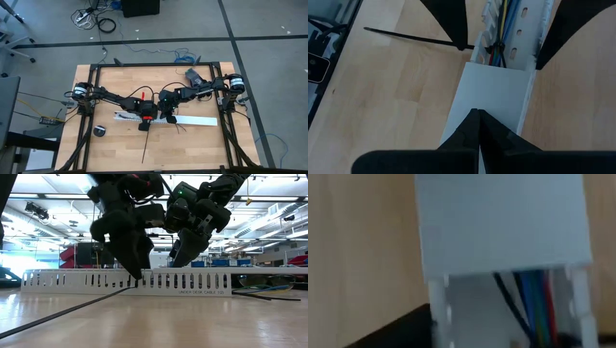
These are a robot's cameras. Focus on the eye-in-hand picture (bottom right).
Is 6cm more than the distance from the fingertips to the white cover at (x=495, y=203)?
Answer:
Yes.
